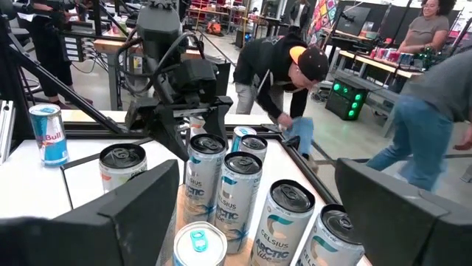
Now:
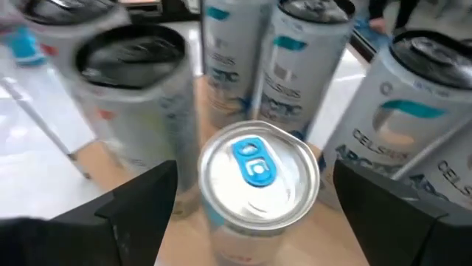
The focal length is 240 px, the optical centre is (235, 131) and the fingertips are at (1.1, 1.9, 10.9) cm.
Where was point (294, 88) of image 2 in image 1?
[233, 203]
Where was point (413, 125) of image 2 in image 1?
[282, 228]
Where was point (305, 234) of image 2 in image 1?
out of view
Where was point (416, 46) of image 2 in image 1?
[282, 188]
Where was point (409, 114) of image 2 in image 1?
[279, 222]
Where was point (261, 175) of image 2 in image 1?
[201, 247]
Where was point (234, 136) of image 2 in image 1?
[193, 228]
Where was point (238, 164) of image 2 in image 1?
[192, 241]
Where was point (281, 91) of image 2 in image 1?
[226, 204]
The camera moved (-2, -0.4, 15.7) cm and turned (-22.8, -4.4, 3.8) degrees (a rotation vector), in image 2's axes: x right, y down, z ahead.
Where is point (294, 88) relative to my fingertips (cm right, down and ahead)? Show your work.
In image 1: (233, 203)
Lens distortion: small
Without the rotation = (233, 203) rotated by (22.8, 4.4, -3.8) degrees = (253, 105)
Disparity in x = 253 - 294 = -41 px
Pixels from centre = 253 - 235 = 18 px
Depth = (focal length * move right - pixels from centre * move ahead) / disparity = (240 * (-2) - 18 * 15.7) / (-41) = (-480 - 282.6) / (-41) = -762.6 / (-41) = 18.6 cm
Right of the camera = (x - centre x) * depth / focal length = (294 - 235) * 18.6 / 240 = 4.6 cm
Down from the camera = (y - centre y) * depth / focal length = (88 - 131) * 18.6 / 240 = -3.3 cm
Offset = (right, down, depth) - fingertips = (4.6, -3.3, 18.6) - (1.1, 1.9, 10.9) = (3.5, -5.2, 7.7) cm
Between the fingers? no
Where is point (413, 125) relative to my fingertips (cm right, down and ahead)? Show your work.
In image 1: (282, 228)
Lens distortion: small
Without the rotation = (282, 228) rotated by (22.8, 4.4, -3.8) degrees = (301, 125)
Disparity in x = 301 - 413 = -112 px
Pixels from centre = 301 - 235 = 66 px
Depth = (focal length * move right - pixels from centre * move ahead) / disparity = (240 * (-2) - 66 * 15.7) / (-112) = (-480 - 1036.2) / (-112) = -1516.2 / (-112) = 13.5 cm
Right of the camera = (x - centre x) * depth / focal length = (413 - 235) * 13.5 / 240 = 10.0 cm
Down from the camera = (y - centre y) * depth / focal length = (125 - 131) * 13.5 / 240 = -0.3 cm
Offset = (right, down, depth) - fingertips = (10.0, -0.3, 13.5) - (1.1, 1.9, 10.9) = (8.9, -2.2, 2.6) cm
Between the fingers? no
